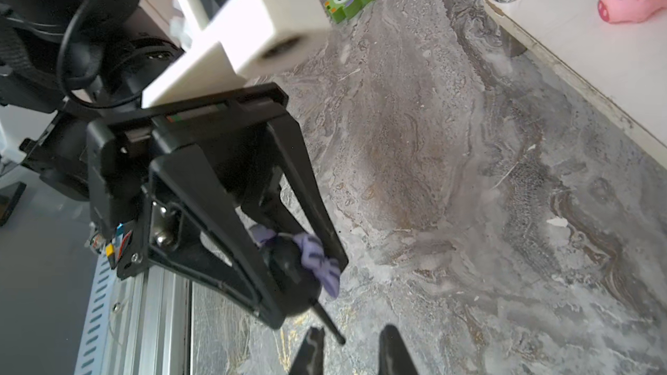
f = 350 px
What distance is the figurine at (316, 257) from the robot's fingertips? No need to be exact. 6 cm
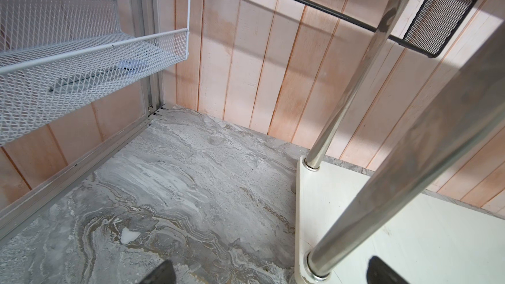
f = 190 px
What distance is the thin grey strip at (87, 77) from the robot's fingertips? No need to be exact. 26 cm
